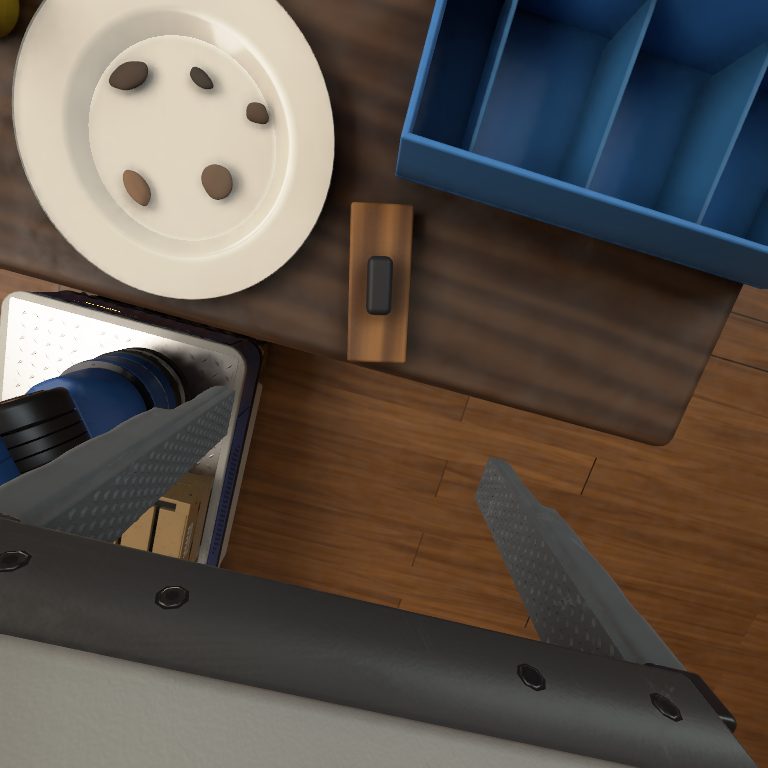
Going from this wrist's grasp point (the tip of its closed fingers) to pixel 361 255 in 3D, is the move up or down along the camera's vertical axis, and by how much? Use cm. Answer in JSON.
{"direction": "up", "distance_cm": 14.4}

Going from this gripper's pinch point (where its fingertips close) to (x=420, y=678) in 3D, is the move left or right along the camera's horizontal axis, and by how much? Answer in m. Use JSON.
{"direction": "right", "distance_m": 0.018}

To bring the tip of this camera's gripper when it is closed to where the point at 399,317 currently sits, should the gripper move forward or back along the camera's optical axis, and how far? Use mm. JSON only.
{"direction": "forward", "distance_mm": 170}

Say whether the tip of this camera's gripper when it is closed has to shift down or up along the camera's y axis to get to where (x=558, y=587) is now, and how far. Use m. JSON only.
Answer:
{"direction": "down", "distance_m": 0.030}

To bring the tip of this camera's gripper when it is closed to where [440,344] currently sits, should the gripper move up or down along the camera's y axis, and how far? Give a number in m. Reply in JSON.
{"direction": "up", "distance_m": 0.069}

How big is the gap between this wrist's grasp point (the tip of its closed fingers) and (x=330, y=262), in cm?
22.6

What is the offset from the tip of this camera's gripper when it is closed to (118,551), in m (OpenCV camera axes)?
(-0.032, -0.003, -0.137)

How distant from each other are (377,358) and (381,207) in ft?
0.43

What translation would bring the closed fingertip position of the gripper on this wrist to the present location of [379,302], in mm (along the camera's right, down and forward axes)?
(8, -101, 147)

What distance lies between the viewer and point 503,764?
52mm

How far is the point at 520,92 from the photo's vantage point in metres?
0.34

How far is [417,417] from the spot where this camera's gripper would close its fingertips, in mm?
1041

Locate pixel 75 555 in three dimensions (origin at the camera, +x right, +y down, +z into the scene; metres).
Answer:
(-0.049, 0.027, 0.065)

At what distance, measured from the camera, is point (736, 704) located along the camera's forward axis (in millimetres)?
1500

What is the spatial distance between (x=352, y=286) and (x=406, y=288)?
0.159 feet

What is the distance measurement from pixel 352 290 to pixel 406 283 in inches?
1.93

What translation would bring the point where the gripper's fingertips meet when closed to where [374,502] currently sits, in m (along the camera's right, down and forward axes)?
(-0.018, 0.345, 1.094)

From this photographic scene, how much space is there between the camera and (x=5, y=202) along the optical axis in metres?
0.36

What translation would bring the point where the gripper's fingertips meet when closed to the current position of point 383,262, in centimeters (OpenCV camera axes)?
(1.2, -13.3, 13.9)

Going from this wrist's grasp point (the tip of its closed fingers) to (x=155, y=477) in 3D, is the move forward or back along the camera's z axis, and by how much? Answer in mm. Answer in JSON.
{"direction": "back", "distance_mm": 74}
